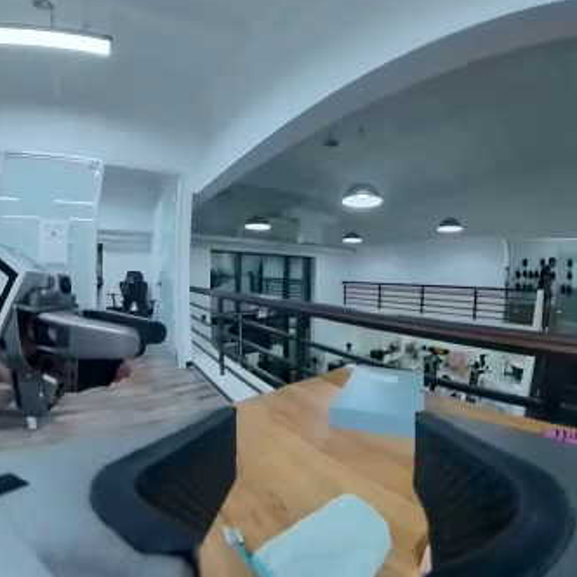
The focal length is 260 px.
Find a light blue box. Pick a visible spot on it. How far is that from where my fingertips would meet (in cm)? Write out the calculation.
Where the fingertips would meet: pixel (311, 405), depth ≈ 10.7 cm
Light blue box: pixel (381, 402), depth ≈ 66.1 cm
Ahead = object depth - fingertip depth = 66.1 - 10.7 = 55.4 cm
Right of the fingertips ≈ 14.9 cm
Down from the fingertips ≈ 26.8 cm
Total distance = √(ahead² + right² + down²) = √(55.4² + 14.9² + 26.8²) = 63.3 cm
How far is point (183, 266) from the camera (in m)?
2.773
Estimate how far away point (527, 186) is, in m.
4.380
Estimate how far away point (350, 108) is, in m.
1.317
